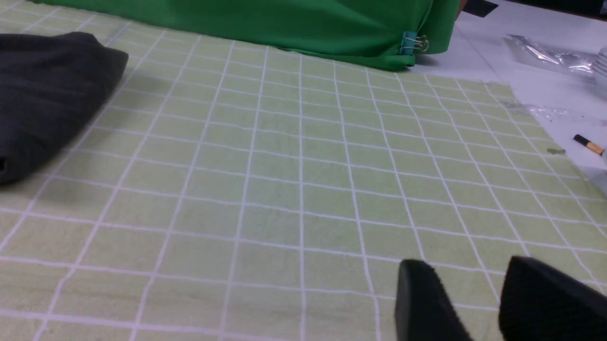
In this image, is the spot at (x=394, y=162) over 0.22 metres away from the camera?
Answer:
yes
